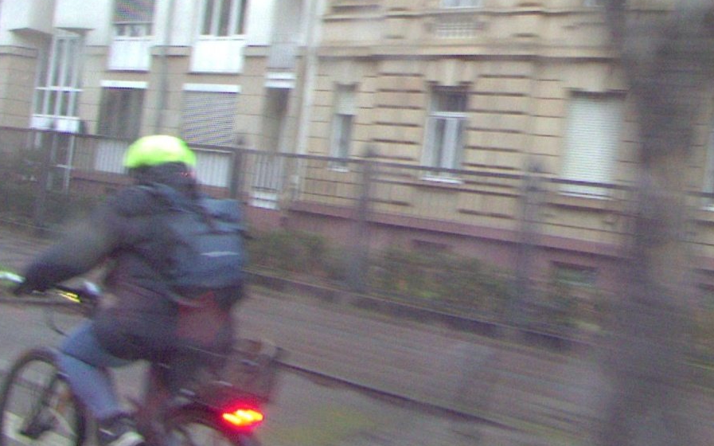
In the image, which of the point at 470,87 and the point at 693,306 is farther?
the point at 470,87

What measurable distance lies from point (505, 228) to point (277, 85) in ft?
25.1

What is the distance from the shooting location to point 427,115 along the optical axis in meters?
17.3

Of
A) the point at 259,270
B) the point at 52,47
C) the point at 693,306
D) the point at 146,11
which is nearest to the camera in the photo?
the point at 259,270

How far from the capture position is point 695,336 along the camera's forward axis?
13.4ft

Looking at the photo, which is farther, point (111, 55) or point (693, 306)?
point (111, 55)

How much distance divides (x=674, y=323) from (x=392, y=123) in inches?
551

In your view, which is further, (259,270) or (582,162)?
(582,162)

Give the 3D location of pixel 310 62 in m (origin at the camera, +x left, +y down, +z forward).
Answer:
(1.07, -3.81, 19.67)

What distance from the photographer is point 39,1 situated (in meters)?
27.1

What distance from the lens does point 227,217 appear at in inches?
118

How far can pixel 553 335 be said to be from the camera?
29.3 feet

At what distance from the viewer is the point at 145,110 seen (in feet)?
76.9

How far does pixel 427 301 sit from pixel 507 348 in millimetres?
1453

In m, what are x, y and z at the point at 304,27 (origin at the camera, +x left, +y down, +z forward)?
(1.24, -4.67, 19.88)

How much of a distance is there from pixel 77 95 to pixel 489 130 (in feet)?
58.9

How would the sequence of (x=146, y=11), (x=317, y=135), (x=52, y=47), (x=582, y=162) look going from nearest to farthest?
1. (x=582, y=162)
2. (x=317, y=135)
3. (x=146, y=11)
4. (x=52, y=47)

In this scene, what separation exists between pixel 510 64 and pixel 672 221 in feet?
40.6

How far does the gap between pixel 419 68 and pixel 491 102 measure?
2.05 m

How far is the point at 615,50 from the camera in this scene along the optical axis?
414cm

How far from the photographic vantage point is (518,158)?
1568 cm

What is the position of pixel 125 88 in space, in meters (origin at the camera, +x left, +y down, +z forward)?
(6.65, -3.79, 24.13)

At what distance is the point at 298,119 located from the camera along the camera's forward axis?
1985 cm
